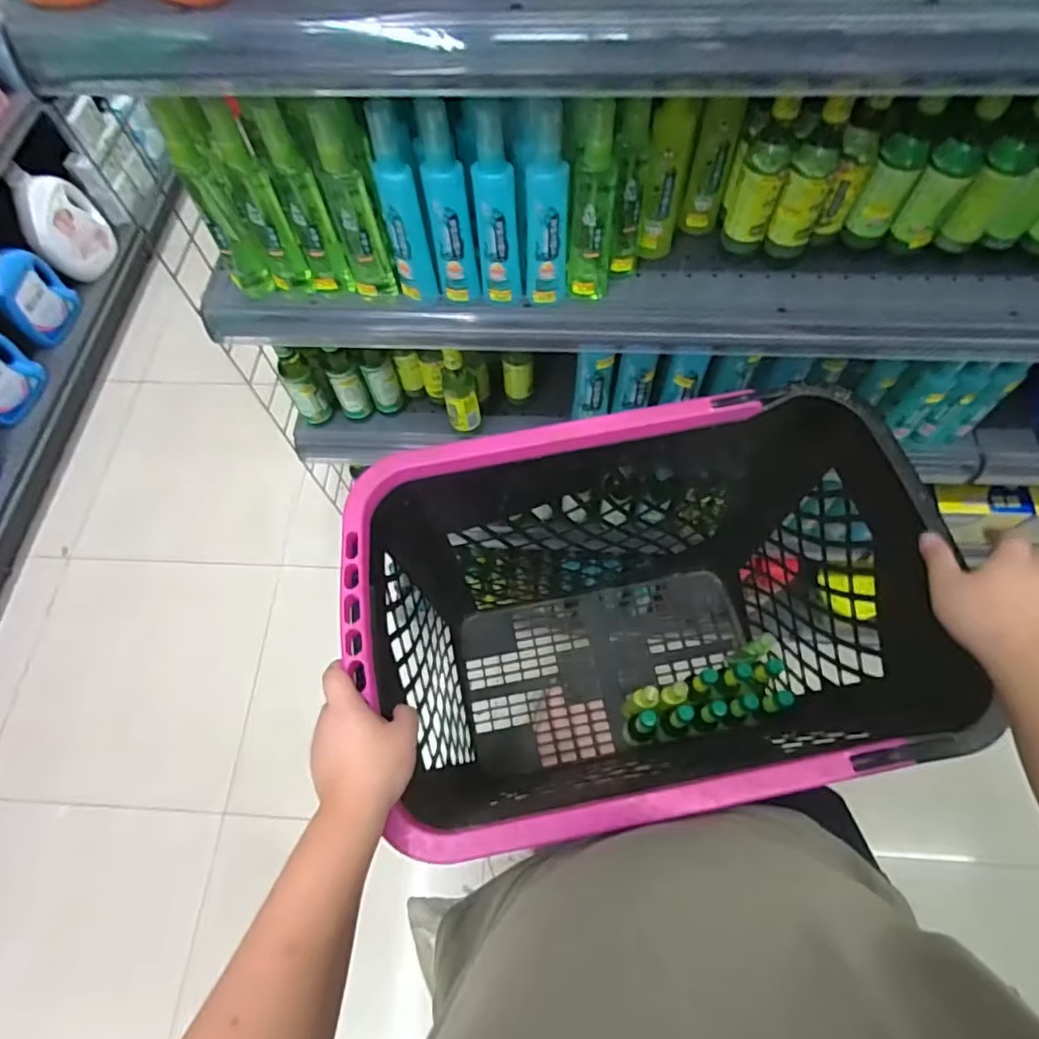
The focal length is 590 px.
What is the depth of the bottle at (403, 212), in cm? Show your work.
Endpoints: (376, 99), (420, 301)
Real span ~ 17.4 cm
Span in pixels = sqrt((420 - 376)**2 + (301 - 99)**2) = 207 px
Depth = focal length * real span / span in pixels = 590 * 17.4 / 207 = 49.6 cm
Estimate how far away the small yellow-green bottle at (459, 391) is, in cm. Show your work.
Endpoints: (452, 349), (467, 434)
Real span ~ 10.5 cm
Span in pixels = sqrt((467 - 452)**2 + (434 - 349)**2) = 86 px
Depth = focal length * real span / span in pixels = 590 * 10.5 / 86 = 72.0 cm
